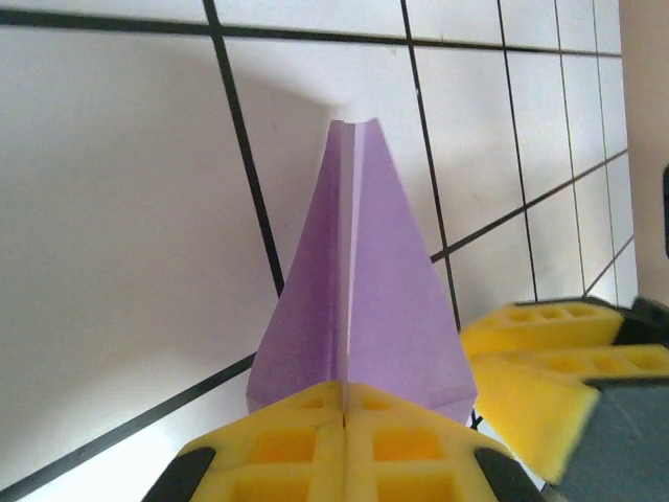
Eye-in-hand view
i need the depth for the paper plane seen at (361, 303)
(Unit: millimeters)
127 millimeters
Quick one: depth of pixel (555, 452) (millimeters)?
121 millimeters
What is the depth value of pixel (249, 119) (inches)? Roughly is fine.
5 inches
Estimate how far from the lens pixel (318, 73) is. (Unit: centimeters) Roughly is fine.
15 centimeters
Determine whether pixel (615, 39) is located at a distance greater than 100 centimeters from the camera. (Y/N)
N
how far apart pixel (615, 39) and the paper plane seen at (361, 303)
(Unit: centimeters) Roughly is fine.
48 centimeters
